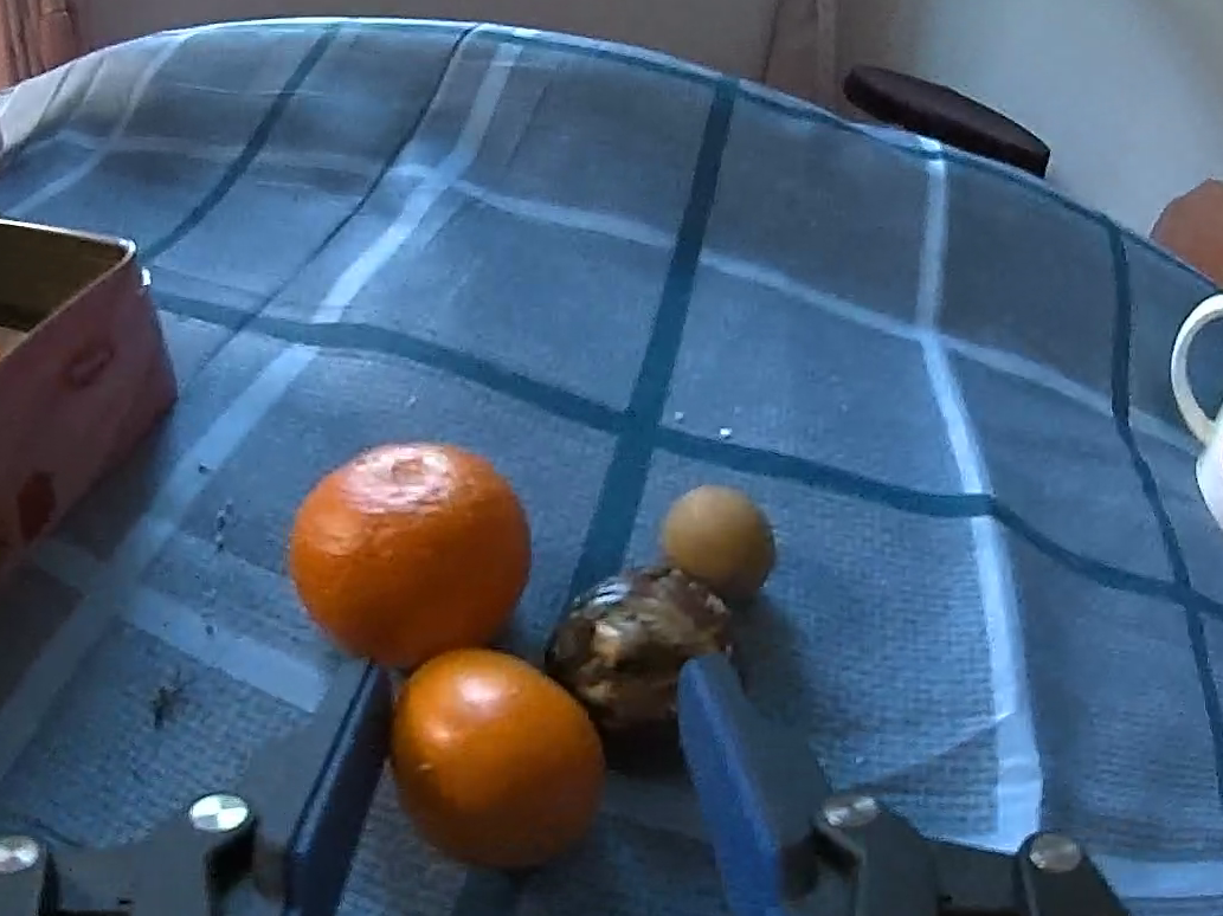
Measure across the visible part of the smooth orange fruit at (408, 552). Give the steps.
Real size ≈ 4.5 cm
Edges: (297, 589), (525, 514)
Size in the image = sqrt((525 - 297)^2 + (589 - 514)^2) = 240 px
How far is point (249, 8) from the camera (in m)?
0.939
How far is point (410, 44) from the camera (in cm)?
30.8
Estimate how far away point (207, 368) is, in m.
0.201
